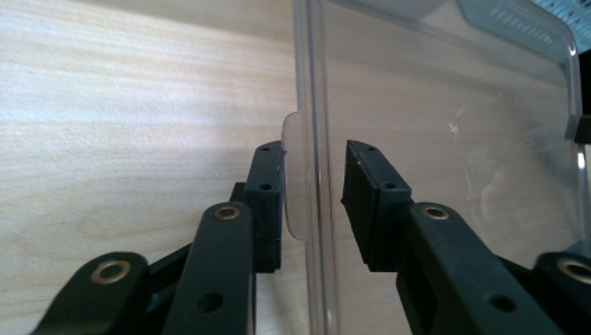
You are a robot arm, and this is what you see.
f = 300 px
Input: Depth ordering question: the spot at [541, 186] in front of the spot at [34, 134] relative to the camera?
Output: no
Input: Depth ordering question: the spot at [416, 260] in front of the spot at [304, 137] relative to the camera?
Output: yes
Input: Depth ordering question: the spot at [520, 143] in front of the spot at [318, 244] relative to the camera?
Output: no
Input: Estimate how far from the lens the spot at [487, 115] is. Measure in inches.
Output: 10.6 in
